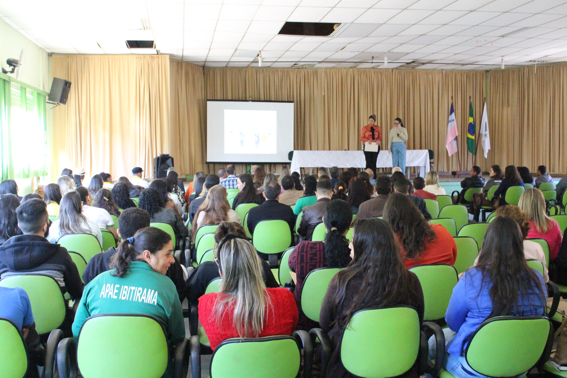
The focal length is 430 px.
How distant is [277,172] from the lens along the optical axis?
1344 cm

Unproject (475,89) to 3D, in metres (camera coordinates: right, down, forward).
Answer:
(6.16, -3.20, 13.97)

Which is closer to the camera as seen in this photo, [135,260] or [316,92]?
[135,260]

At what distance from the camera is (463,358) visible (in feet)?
6.79

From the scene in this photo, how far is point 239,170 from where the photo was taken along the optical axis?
42.7ft

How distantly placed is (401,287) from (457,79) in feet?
44.4

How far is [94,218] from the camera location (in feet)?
13.0

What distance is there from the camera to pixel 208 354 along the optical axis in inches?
93.7

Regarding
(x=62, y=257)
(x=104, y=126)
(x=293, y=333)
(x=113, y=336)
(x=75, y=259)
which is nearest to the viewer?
(x=113, y=336)

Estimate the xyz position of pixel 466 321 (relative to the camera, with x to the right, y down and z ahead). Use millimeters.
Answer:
(896, 650, 2125)

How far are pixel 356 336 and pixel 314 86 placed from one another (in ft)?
39.5

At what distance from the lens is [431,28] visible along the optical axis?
848 cm

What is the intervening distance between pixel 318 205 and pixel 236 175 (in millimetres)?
8194

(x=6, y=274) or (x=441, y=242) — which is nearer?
(x=6, y=274)

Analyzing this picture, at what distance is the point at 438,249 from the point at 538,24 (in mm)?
7457

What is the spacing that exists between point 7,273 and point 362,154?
31.2 feet

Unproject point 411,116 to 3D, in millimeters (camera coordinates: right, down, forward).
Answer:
(4089, -2322, 13914)

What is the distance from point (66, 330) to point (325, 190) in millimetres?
2571

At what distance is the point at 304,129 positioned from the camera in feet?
44.1

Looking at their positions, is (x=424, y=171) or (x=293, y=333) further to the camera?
(x=424, y=171)

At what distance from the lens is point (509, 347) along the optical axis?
75.2 inches

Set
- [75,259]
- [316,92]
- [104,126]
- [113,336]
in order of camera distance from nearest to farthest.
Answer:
[113,336], [75,259], [104,126], [316,92]

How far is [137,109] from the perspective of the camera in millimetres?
10422
